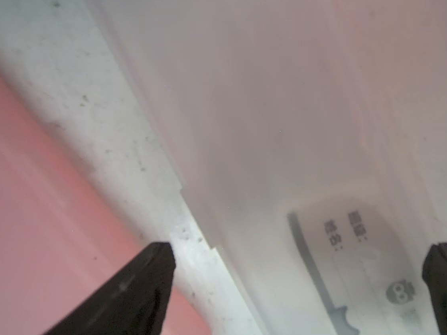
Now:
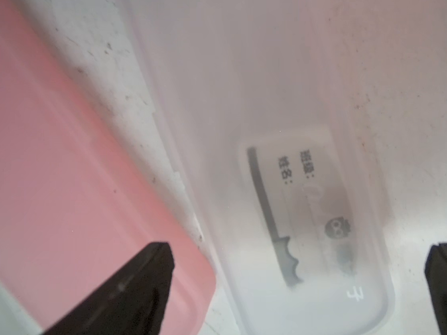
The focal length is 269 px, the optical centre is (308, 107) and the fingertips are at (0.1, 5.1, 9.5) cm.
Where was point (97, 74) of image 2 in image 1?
[74, 128]
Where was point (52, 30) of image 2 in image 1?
[24, 84]
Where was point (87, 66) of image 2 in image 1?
[63, 120]
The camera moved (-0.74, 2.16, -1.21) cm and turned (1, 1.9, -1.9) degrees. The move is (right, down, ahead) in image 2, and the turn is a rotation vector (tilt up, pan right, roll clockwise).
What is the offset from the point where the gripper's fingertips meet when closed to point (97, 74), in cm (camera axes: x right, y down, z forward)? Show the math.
In image 1: (74, 128)
Lens distortion: small
With the camera's turn undone = (74, 128) rotated by (-1, -1.9, 1.9) degrees = (57, 125)
Shift in y = 125 - 74 = 51 px
Pixels from centre = 125 - 107 = 18 px
Depth = (focal length * move down - pixels from centre * move ahead) / shift = (269 * 2.16 - 18 * (-1.21)) / 51 = (581.04 - (-21.78)) / 51 = 602.82 / 51 = 11.8 cm
Right of the camera ≈ -9.3 cm
Down from the camera ≈ -1.3 cm
From the fingertips = (right, down, depth) - fingertips = (-9.3, -1.3, 11.8) - (0.1, 5.1, 9.5) = (-9.4, -6.4, 2.3) cm
Would closing now pinch that exact spot? no
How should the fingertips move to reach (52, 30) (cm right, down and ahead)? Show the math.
In image 1: (24, 84)
Lens distortion: small, but non-square pixels can throw off triangulation
Estimated depth ≈ 12.3 cm
Right of the camera ≈ -11.8 cm
Down from the camera ≈ -3.3 cm
From the fingertips = (right, down, depth) - fingertips = (-11.8, -3.3, 12.3) - (0.1, 5.1, 9.5) = (-11.9, -8.4, 2.8) cm
Would closing now pinch that exact spot? no
